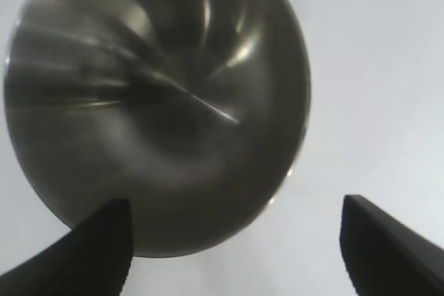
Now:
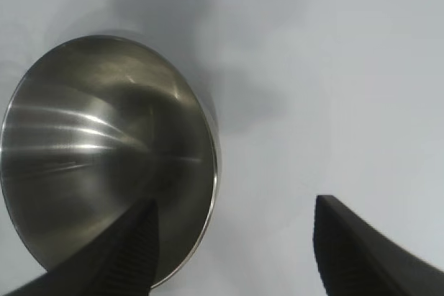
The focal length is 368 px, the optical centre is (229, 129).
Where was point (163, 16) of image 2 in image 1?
out of view
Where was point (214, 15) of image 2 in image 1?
out of view
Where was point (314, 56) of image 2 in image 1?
out of view
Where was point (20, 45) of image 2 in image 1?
out of view
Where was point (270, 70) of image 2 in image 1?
out of view
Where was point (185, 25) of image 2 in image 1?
out of view
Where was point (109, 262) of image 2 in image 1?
on the gripper
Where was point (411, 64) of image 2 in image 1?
out of view
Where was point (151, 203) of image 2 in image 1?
on the gripper
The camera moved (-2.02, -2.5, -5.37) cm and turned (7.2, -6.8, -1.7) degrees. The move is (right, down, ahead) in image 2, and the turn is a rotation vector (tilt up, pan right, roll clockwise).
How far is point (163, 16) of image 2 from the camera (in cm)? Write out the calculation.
Same point in image 1: out of view, so can't triangulate
Depth ≈ 26.0 cm
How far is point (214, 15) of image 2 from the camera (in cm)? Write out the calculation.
Same point in image 1: out of view, so can't triangulate
Depth ≈ 25.0 cm
